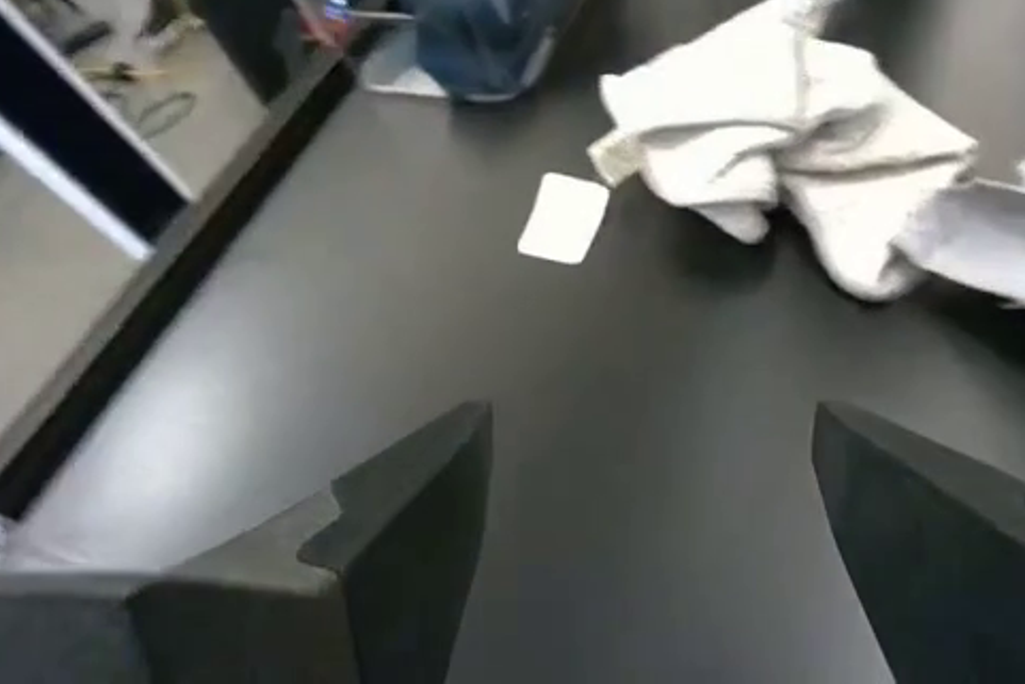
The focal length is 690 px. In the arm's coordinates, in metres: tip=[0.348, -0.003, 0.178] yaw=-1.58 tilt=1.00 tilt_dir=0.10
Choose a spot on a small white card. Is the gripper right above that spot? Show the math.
Small white card: pixel (555, 239)
Going straight down, the gripper lands at: (708, 650)
Gap right in the picture ≈ -0.062 m
Gap up in the picture ≈ 0.208 m
Picture right, in the arm's axes = (cos(yaw), sin(yaw)) = (cos(-1.58), sin(-1.58)) = (-0.009, -1.000)
Picture up, in the arm's axes = (-sin(yaw), cos(yaw)) = (1.000, -0.009)
Move = gap right × picture right + gap up × picture up = -0.062 × (-0.009, -1.000) + 0.208 × (1.000, -0.009) = (0.209, 0.060) m
Target = tip + move = (0.348, -0.003) + (0.209, 0.060) = (0.557, 0.057) m
Length of the move = √(0.209² + 0.060²) = 0.217 m
Lined up (within 0.02 m)? 0.217 ≥ 0.02, so no
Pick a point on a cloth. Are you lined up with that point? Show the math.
Cloth: pixel (763, 118)
Going straight down, the gripper lands at: (708, 650)
Gap right in the picture ≈ 0.052 m
Gap up in the picture ≈ 0.217 m
Picture right, in the arm's axes = (cos(yaw), sin(yaw)) = (cos(-1.58), sin(-1.58)) = (-0.009, -1.000)
Picture up, in the arm's axes = (-sin(yaw), cos(yaw)) = (1.000, -0.009)
Move = gap right × picture right + gap up × picture up = 0.052 × (-0.009, -1.000) + 0.217 × (1.000, -0.009) = (0.217, -0.054) m
Target = tip + move = (0.348, -0.003) + (0.217, -0.054) = (0.565, -0.057) m
Length of the move = √(0.217² + (-0.054)²) = 0.224 m
Lined up (within 0.02 m)? 0.224 ≥ 0.02, so no
